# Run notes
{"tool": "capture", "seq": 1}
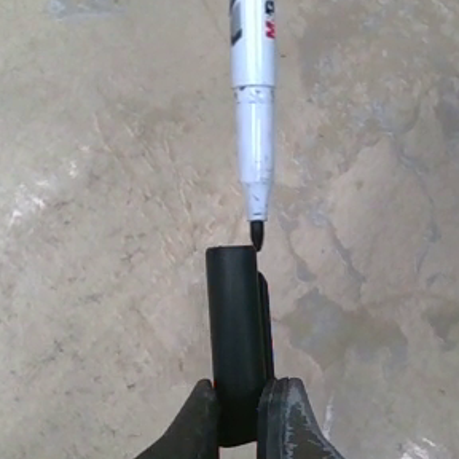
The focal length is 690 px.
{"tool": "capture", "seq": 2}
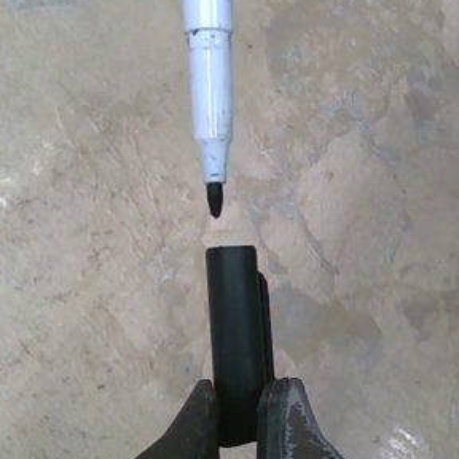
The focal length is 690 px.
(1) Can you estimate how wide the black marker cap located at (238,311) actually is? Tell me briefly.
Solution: Close to 1.2 cm.
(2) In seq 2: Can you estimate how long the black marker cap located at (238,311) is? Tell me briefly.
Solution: About 3.9 cm, I think.
